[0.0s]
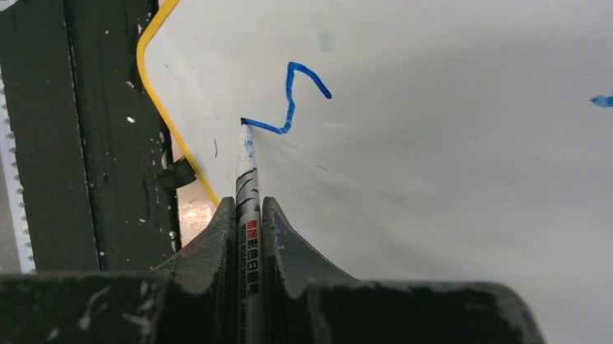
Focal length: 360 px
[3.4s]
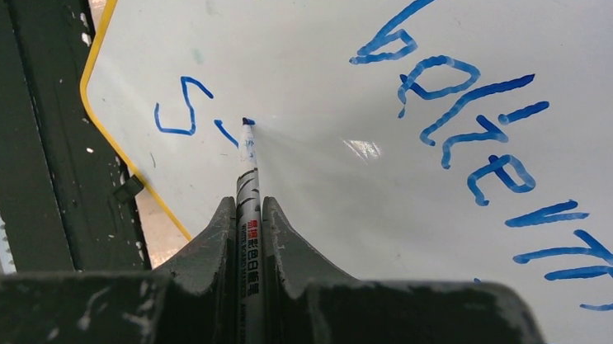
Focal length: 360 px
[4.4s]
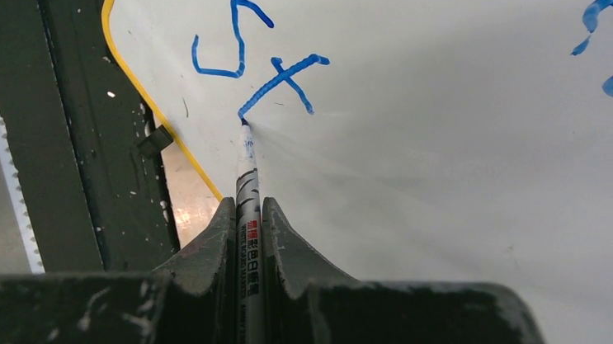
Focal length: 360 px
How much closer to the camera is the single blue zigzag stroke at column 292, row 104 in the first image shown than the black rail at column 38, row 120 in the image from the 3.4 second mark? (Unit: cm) 14.2 cm
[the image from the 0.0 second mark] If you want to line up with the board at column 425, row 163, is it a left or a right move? right
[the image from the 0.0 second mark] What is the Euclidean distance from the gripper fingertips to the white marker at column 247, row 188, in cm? approx. 0.8 cm
